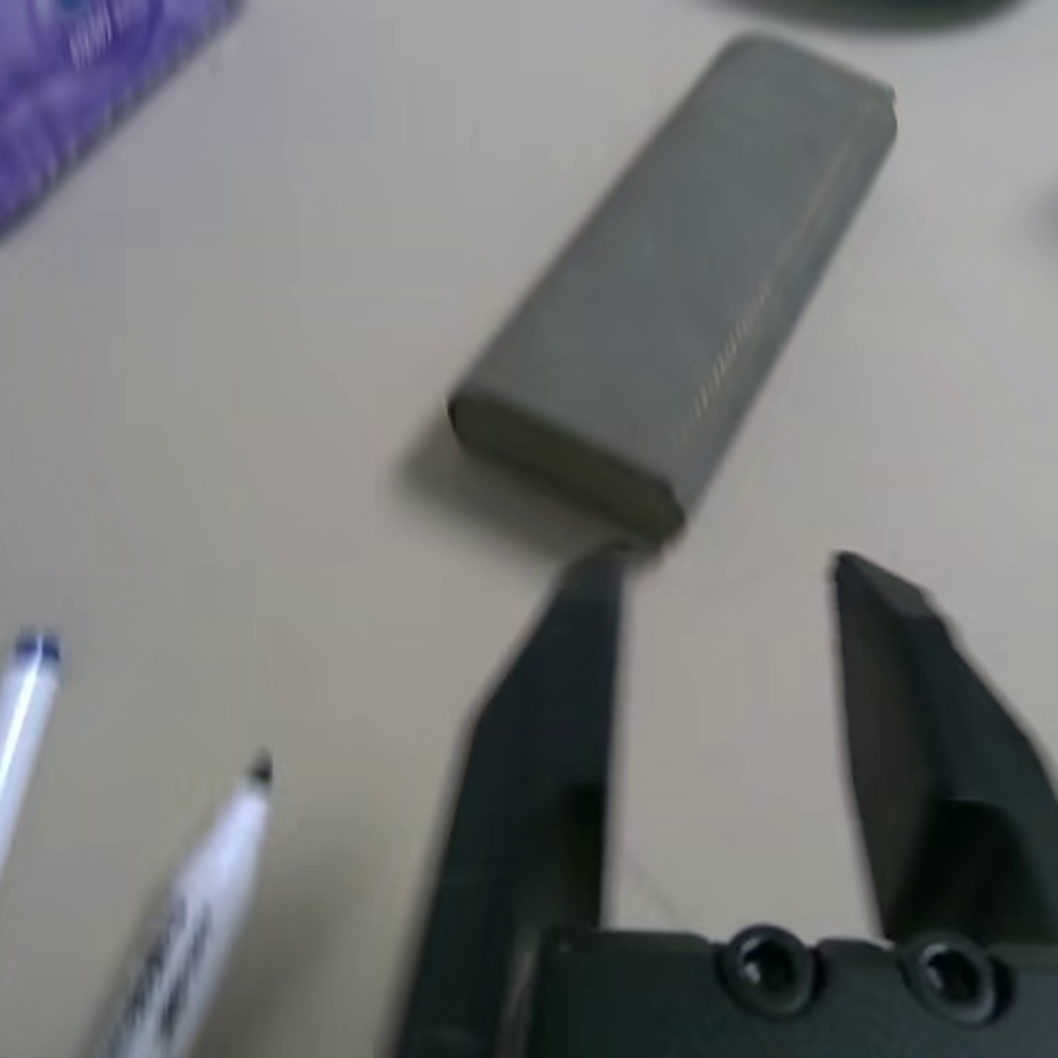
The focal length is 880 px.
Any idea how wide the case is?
5.7 centimeters.
